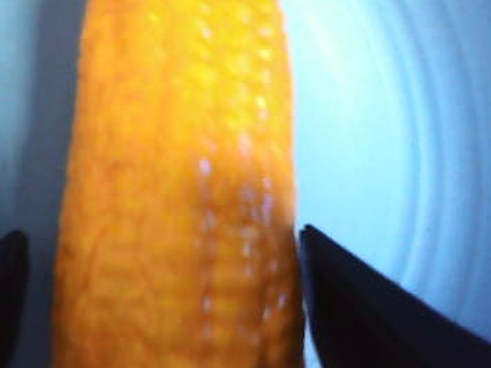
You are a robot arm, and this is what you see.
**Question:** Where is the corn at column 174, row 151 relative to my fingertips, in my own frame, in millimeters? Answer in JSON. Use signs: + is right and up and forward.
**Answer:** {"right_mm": 1, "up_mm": 23, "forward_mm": -4}

